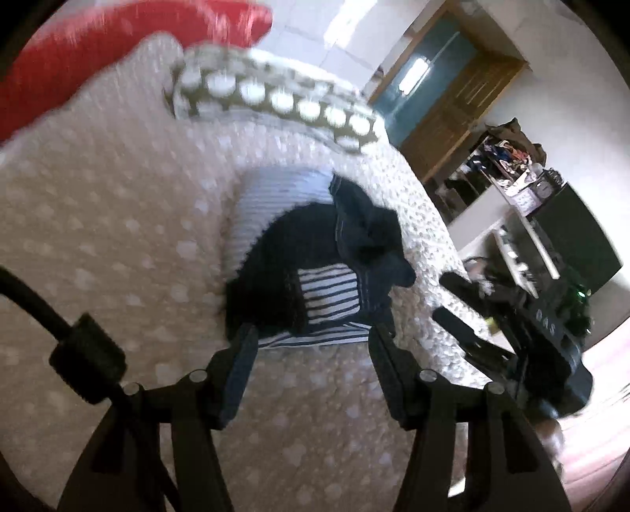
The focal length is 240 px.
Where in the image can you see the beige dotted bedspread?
(98, 220)

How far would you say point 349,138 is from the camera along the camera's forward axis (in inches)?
15.44

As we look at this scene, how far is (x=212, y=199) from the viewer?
21.7 cm

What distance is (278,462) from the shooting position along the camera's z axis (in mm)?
120

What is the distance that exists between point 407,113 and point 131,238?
3.424 metres

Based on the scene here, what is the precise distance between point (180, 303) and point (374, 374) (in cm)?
17.0

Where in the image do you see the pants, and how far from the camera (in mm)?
[310,271], 159 mm

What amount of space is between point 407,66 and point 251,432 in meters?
3.369

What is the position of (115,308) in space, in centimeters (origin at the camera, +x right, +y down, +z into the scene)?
(-13.8, 3.0, 12.3)

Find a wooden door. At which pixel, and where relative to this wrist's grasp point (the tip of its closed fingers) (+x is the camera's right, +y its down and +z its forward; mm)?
(449, 106), offset (1586, -1903, 1925)

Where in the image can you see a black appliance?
(570, 236)

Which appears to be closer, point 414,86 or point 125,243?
point 125,243

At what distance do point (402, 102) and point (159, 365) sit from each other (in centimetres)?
340.5

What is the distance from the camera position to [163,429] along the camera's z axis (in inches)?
3.95

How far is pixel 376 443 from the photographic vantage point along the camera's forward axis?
156 millimetres

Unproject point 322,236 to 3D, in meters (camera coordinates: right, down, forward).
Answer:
(0.006, -0.021, 0.177)

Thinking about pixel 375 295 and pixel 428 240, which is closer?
pixel 375 295

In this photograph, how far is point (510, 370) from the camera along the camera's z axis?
0.161 m

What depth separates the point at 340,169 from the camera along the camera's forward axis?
38.0 centimetres

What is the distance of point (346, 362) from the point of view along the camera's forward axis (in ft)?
0.625

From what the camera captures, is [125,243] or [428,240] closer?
[125,243]
